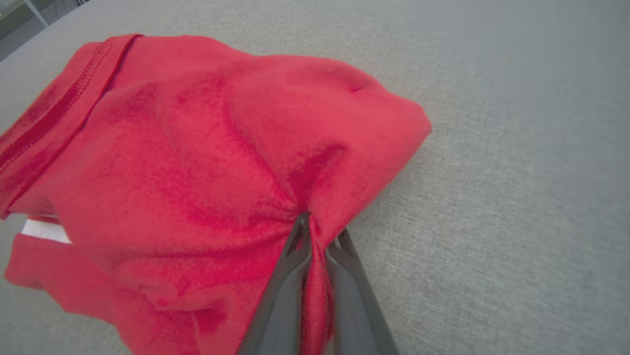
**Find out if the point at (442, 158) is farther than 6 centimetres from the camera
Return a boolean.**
true

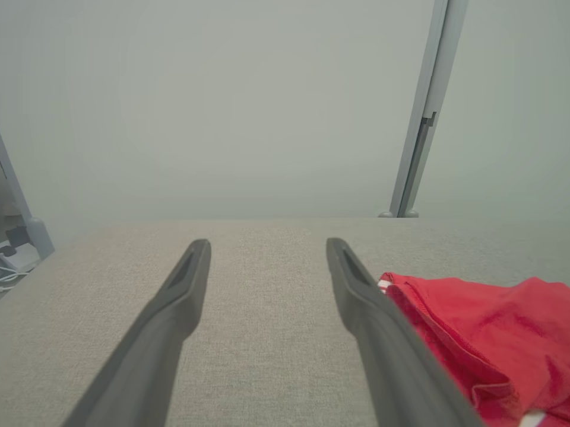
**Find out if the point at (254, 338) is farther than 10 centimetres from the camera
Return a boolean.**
true

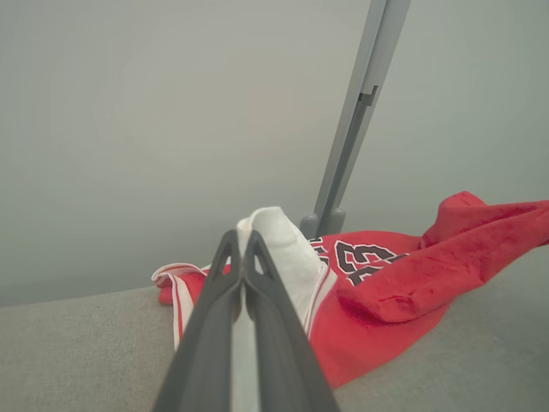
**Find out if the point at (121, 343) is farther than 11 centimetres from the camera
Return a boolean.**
true

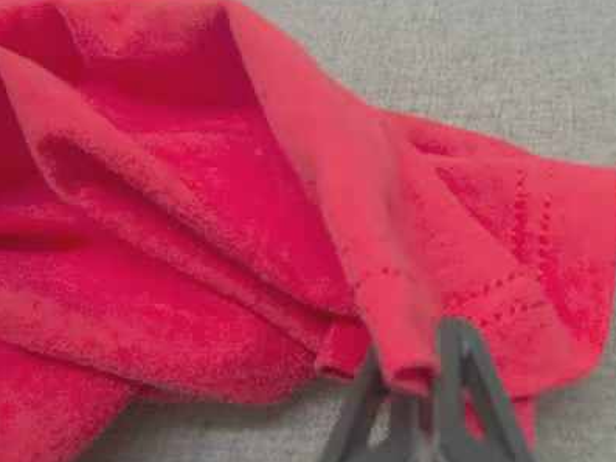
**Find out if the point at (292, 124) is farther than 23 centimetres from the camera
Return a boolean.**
false

